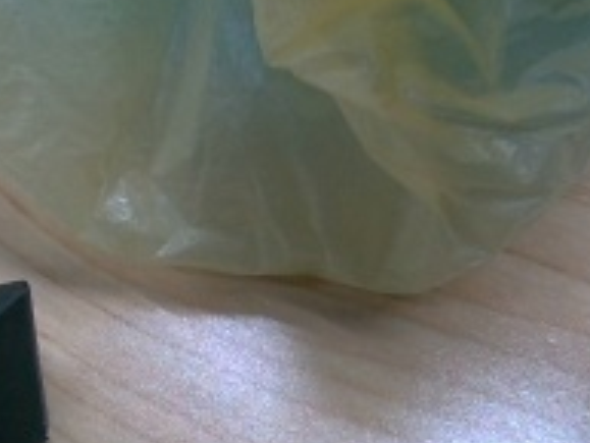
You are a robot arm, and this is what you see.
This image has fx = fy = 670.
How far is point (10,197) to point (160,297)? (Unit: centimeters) 3.5
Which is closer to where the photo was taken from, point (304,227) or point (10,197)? point (304,227)
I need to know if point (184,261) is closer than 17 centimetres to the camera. Yes.
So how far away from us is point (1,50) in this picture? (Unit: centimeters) 8.4
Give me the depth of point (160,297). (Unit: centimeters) 11.1
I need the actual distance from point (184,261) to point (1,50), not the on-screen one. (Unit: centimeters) 3.8
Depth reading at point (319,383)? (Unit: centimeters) 10.4
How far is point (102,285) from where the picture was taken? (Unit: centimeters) 11.2
